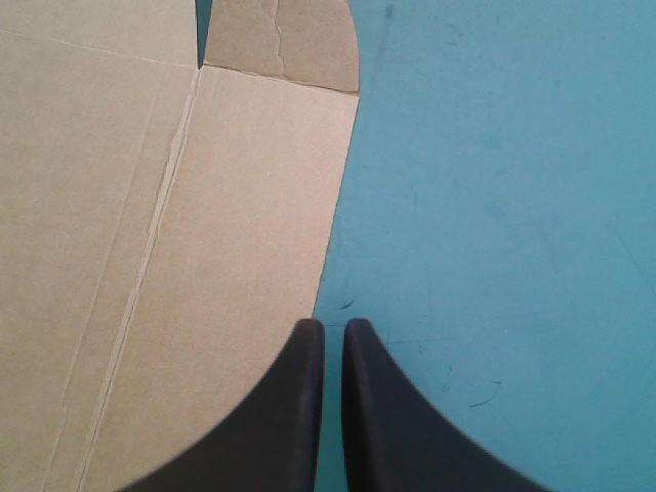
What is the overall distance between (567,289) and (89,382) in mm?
264

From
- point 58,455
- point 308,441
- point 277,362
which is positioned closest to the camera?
point 308,441

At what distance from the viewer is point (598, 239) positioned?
0.286 meters

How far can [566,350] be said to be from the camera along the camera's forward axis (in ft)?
0.896

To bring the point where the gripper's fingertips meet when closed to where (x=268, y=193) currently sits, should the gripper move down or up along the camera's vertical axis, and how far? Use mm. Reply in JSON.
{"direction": "up", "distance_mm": 49}

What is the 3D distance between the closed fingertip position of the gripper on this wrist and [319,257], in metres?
0.165

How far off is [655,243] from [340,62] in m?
0.208

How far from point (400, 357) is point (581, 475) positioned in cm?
10.7

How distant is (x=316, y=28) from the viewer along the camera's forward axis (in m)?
0.319

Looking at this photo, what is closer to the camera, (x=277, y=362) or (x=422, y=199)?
(x=277, y=362)

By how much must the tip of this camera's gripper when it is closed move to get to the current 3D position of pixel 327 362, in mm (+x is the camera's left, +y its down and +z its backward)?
(1, 44, -153)

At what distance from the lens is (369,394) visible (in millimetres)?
85

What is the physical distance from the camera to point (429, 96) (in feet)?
1.008

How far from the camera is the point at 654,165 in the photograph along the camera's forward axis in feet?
0.965

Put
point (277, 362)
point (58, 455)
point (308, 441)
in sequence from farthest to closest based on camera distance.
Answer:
point (58, 455)
point (277, 362)
point (308, 441)

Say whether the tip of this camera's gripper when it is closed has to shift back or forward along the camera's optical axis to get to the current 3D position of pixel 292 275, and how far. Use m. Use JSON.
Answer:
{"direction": "forward", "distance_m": 0.163}

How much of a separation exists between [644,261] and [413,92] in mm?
161

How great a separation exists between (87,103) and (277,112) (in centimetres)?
11.6

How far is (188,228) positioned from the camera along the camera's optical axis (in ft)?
0.958

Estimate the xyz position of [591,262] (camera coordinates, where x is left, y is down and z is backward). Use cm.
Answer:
(-14.7, 2.3, -28.3)

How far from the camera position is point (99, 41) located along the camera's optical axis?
0.321 meters

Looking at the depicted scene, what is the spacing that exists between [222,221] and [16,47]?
0.175 m

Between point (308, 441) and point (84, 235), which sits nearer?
point (308, 441)

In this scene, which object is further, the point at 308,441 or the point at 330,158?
the point at 330,158

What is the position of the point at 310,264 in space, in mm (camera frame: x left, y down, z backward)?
(10, 24, -286)

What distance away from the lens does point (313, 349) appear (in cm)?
10.1

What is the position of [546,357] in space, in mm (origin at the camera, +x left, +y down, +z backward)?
(-117, 72, -273)
